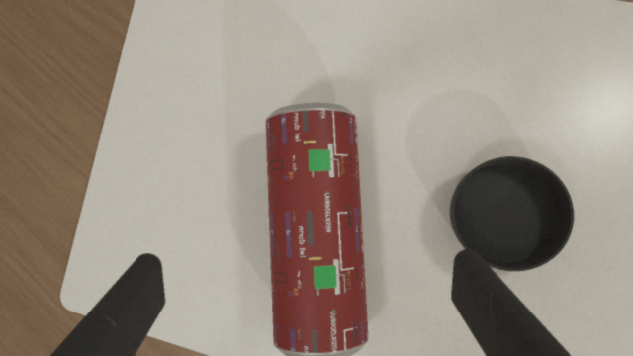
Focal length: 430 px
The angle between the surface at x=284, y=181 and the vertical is 64 degrees.
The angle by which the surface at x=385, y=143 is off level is 0 degrees.
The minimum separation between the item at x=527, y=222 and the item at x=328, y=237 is 4.9 cm.
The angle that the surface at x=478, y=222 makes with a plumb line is 90 degrees.
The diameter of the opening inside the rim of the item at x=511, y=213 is 5.9 cm.
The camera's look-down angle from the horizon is 79 degrees.
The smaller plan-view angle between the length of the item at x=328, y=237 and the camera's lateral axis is 87 degrees.
